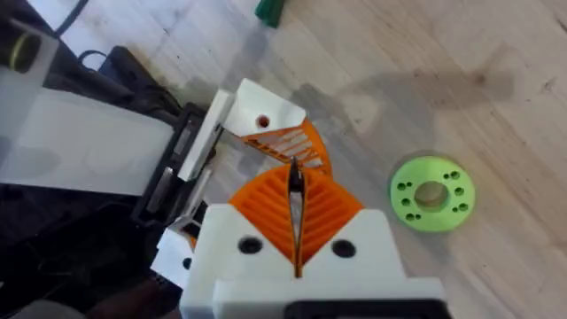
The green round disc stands 2.0 centimeters high.
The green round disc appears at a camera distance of 36.2 centimeters.
